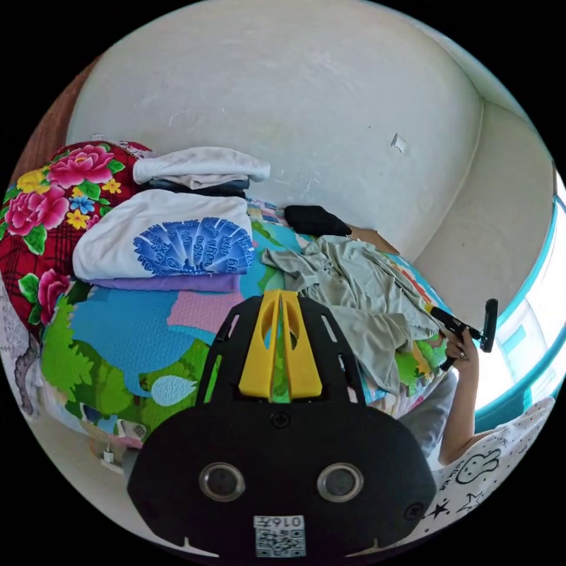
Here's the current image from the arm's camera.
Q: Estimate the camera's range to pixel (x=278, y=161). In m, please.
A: approximately 0.828 metres
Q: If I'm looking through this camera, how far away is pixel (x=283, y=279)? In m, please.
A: approximately 0.492 metres
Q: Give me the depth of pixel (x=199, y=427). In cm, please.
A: approximately 4.0 centimetres
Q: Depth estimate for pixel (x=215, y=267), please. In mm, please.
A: approximately 301 millimetres
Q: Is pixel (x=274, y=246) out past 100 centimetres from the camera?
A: nope
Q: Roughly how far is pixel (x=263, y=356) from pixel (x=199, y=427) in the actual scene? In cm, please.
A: approximately 4.2 centimetres
